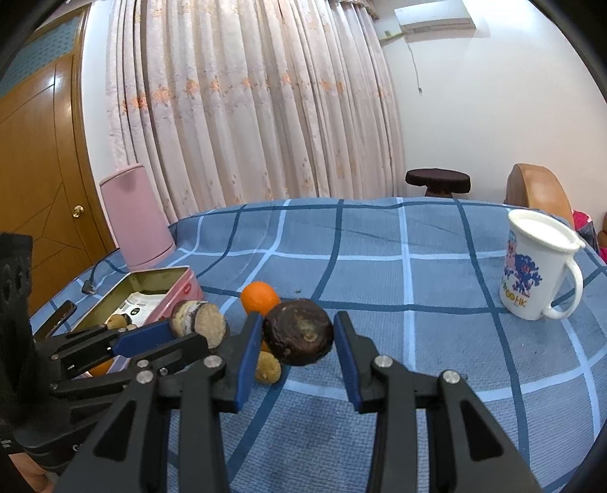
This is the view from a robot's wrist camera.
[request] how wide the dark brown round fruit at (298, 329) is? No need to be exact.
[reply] 4 cm.
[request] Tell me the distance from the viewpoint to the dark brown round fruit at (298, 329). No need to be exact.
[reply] 11 cm.
